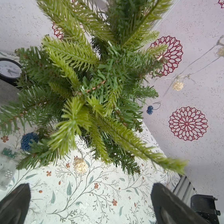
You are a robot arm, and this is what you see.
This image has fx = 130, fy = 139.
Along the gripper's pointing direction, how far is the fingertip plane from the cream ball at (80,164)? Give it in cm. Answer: 22.5 cm
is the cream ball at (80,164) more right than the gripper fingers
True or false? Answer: false
